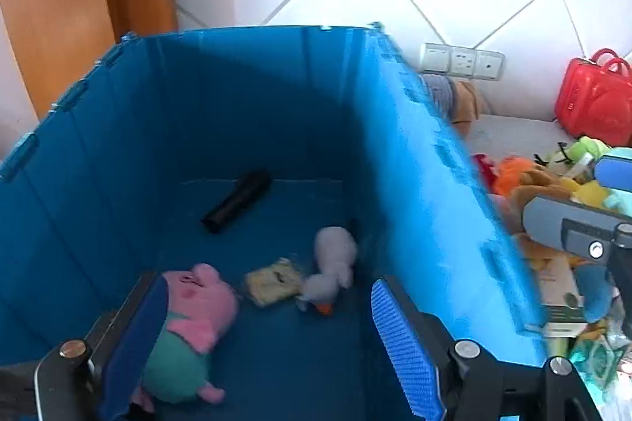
From the middle of the image, which direction, right or left, should a sideways sweep go so that it reaches the border having never met the deep blue bin at pixel (83, 165)?
Answer:
Right.
Would tapping the deep blue bin at pixel (83, 165) from the left move it closer to the middle of the image?
Answer:
Yes.
Horizontally in the camera view, the space between the pink pig plush at pixel (192, 332) and the white goose plush at pixel (330, 263) lies on which side of the pink pig plush at pixel (192, 332), left or right?
Answer:
Right.
If a flashlight at the pink pig plush at pixel (192, 332) were aimed straight at the white goose plush at pixel (330, 263), which way across the photo would its beam point, right or left?
Answer:
Right.
